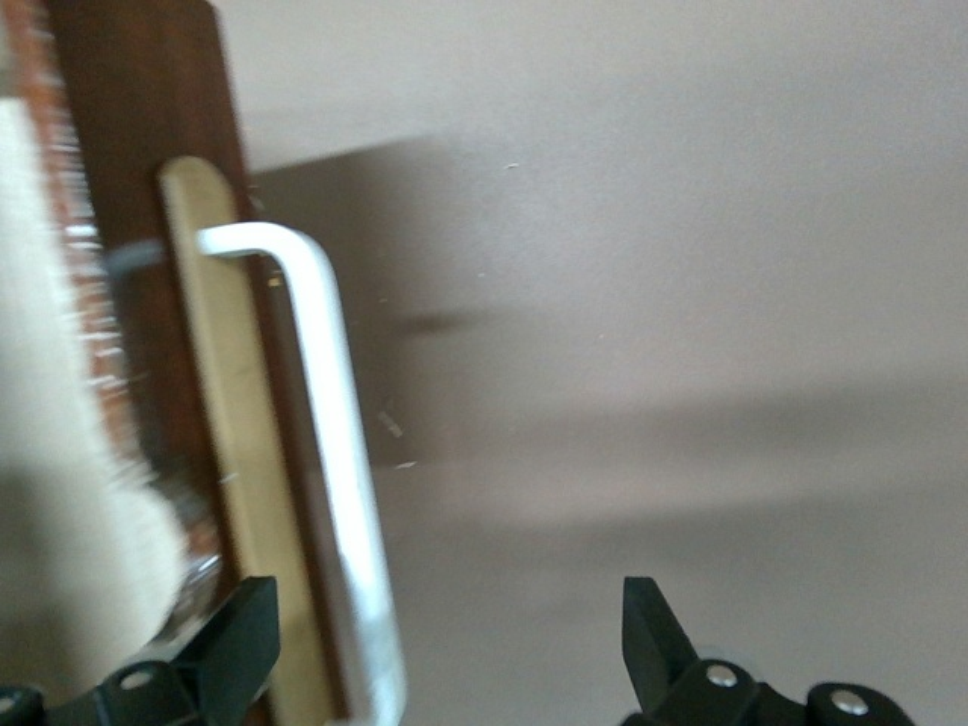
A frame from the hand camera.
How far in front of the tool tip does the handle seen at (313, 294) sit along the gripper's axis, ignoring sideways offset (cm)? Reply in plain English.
Projected onto the approach axis, the distance from the fingertips to the handle seen at (313, 294) comes to 2.1 centimeters.
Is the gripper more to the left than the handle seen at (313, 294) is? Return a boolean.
false
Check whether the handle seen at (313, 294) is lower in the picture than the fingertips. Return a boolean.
False.
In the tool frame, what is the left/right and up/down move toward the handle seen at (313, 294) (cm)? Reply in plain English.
The in-plane displacement from the gripper axis to the handle seen at (313, 294) amounts to 4.3 centimeters to the left and 8.4 centimeters up.
